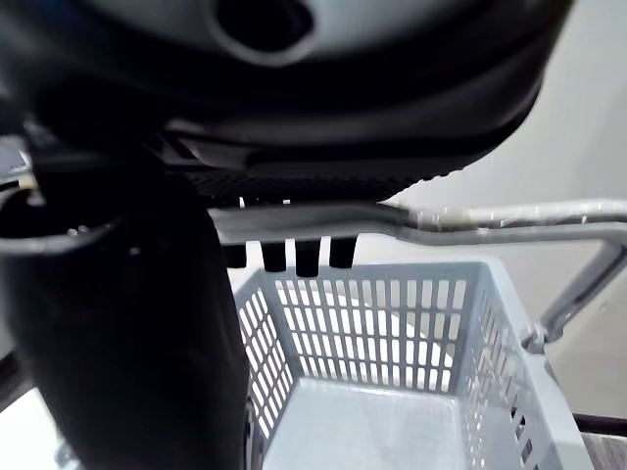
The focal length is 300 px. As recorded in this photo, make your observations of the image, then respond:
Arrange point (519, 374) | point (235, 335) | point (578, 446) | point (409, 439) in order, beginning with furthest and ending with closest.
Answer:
point (409, 439) > point (519, 374) > point (578, 446) > point (235, 335)

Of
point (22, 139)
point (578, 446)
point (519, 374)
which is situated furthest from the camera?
point (519, 374)

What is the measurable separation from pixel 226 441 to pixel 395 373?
0.321 meters

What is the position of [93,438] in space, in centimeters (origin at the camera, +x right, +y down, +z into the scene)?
(-4.8, 4.2, 6.2)

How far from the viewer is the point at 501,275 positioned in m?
0.274

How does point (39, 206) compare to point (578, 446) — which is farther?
point (578, 446)

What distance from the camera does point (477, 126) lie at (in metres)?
0.058

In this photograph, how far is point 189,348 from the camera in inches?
2.43

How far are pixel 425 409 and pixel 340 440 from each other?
4.26 inches

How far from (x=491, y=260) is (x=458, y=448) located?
204mm

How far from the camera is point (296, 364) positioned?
402mm

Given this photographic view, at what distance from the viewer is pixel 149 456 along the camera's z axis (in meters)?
0.067

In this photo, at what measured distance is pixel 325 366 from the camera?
391mm

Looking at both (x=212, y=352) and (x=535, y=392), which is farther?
(x=535, y=392)

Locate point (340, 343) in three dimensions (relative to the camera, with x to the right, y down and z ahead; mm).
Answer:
(28, 137, 392)

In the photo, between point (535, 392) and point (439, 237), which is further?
point (535, 392)

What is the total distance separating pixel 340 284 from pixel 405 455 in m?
0.199

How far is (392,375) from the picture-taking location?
35.9cm

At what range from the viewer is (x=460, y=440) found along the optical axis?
1.060 feet

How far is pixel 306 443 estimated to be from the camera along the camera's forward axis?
0.343 m

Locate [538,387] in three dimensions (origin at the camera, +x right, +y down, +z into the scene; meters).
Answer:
(0.124, 0.084, 0.167)

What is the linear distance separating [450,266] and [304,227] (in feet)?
0.803

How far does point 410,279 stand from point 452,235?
0.723ft
